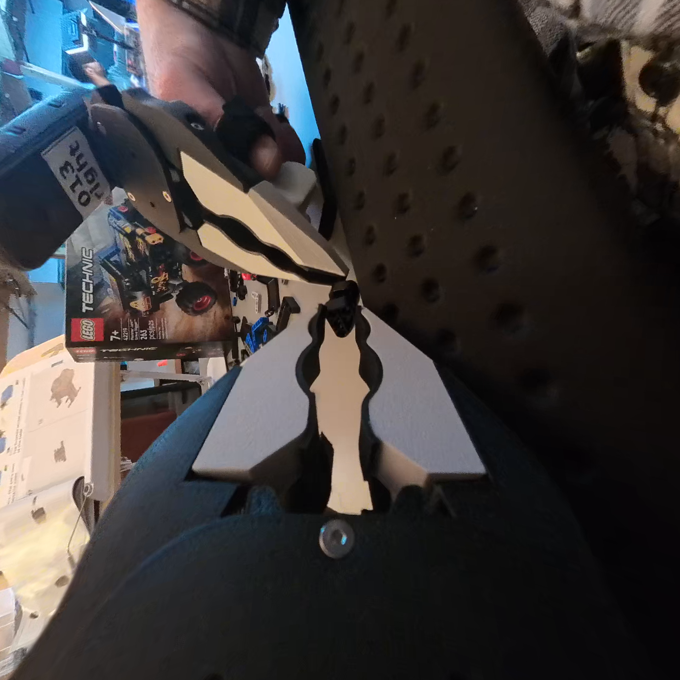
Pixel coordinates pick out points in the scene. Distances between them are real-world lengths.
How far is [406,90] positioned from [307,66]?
0.371 feet

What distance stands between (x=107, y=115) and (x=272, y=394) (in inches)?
6.84

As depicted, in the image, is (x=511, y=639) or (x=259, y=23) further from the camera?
(x=259, y=23)

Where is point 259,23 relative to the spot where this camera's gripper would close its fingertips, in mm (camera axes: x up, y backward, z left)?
(194, -38, 54)

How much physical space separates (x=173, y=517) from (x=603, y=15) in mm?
158

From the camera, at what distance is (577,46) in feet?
0.284

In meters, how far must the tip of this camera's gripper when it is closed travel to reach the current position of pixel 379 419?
0.085

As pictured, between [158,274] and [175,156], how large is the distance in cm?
30.8

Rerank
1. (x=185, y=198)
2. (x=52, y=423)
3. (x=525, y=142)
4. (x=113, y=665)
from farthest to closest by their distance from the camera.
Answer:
(x=52, y=423) → (x=185, y=198) → (x=525, y=142) → (x=113, y=665)

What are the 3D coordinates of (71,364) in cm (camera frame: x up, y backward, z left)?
(-3.8, -44.1, 41.6)

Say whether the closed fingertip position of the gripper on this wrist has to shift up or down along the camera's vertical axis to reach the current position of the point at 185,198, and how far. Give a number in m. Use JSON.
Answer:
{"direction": "up", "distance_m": 0.070}

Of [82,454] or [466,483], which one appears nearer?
[466,483]

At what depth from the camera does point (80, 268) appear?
1.173 feet

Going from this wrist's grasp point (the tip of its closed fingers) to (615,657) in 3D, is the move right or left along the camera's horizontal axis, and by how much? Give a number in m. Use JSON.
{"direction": "right", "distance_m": 0.038}

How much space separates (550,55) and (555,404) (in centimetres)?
11.0

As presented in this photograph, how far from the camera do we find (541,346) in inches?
3.33

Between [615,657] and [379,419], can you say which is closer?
[615,657]

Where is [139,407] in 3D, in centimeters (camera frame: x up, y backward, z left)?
(-31.7, -134.8, 94.9)

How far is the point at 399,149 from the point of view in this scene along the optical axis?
0.417 feet

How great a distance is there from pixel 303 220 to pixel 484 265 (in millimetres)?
98

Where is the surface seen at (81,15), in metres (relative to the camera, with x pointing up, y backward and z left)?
(2.314, -2.036, 1.841)

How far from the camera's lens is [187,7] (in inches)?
6.59

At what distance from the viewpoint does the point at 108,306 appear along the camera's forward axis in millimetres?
361

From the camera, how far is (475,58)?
0.322 feet

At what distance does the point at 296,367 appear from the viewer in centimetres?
9.4

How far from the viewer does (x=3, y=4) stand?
14.228 ft

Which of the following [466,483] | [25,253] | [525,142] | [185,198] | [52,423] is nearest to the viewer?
[466,483]
